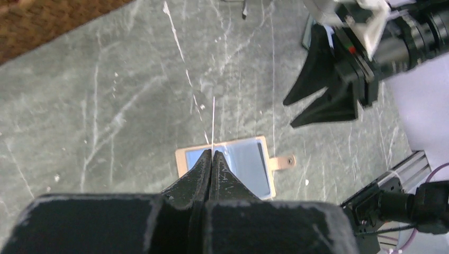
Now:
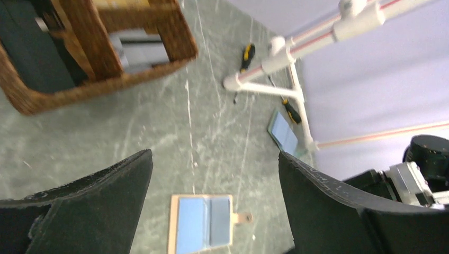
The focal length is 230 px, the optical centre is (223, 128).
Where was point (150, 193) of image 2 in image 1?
[145, 154]
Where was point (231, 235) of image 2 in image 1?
[272, 185]
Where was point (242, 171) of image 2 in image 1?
[274, 104]
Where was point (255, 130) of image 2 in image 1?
[284, 48]
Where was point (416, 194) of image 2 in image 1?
out of view
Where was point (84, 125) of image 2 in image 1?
[31, 87]
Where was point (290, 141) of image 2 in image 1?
hidden
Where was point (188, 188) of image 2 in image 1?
[198, 137]
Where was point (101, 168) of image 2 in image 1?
[69, 134]
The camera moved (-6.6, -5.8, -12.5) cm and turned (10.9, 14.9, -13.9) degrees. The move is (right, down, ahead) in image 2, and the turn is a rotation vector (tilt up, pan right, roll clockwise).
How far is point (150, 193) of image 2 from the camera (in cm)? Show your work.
Same point in image 1: (145, 154)
Lens distortion: small
Corrected for the turn = (145, 154) rotated by (-10.9, -14.9, 13.9) degrees = (55, 175)
Disparity in x = 55 - 150 = -95 px
Pixels from centre = 55 - 223 = -168 px
Depth = (focal length * move right - pixels from centre * move ahead) / disparity = (230 * (-6.6) - (-168) * (-12.5)) / (-95) = (-1518 - 2100) / (-95) = -3618 / (-95) = 38.1 cm
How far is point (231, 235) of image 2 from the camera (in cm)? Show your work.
Same point in image 1: (272, 185)
Lens distortion: small
Corrected for the turn = (272, 185) rotated by (-10.9, -14.9, 13.9) degrees = (192, 237)
Disparity in x = 192 - 231 = -39 px
Pixels from centre = 192 - 223 = -31 px
Depth = (focal length * move right - pixels from centre * move ahead) / disparity = (230 * (-6.6) - (-31) * (-12.5)) / (-39) = (-1518 - 387.5) / (-39) = -1905.5 / (-39) = 48.9 cm
